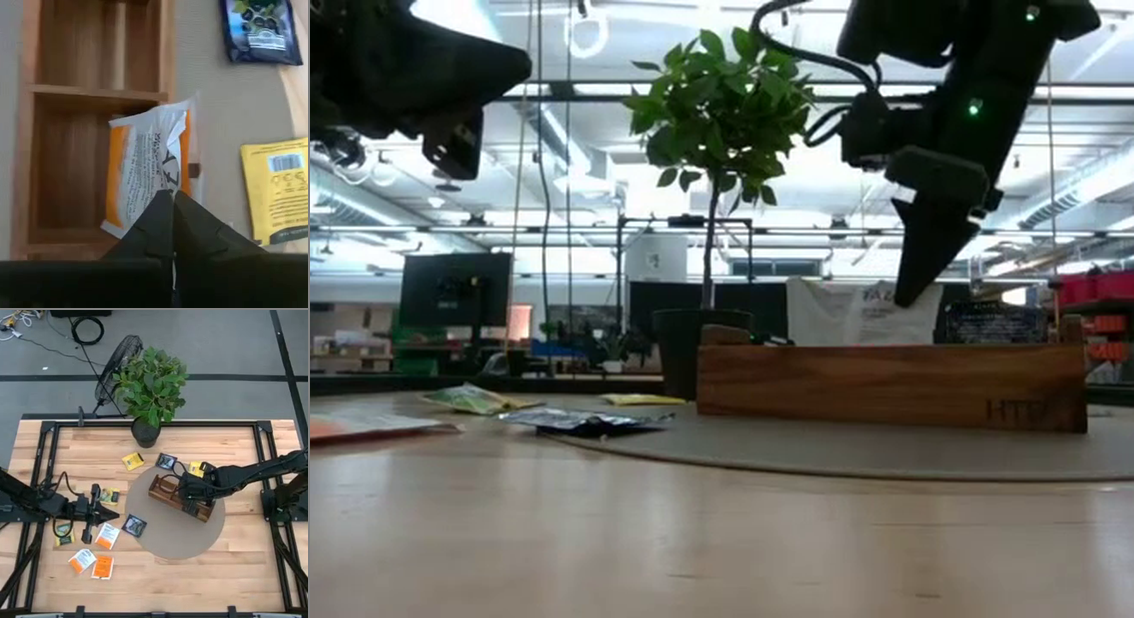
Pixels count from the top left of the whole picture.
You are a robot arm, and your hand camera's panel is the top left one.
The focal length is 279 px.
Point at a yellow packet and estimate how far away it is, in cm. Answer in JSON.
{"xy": [282, 188], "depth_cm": 20.6}
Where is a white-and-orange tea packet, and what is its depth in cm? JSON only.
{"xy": [146, 167], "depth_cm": 12.9}
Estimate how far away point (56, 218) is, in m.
0.169
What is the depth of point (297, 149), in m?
0.211
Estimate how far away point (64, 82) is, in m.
0.178
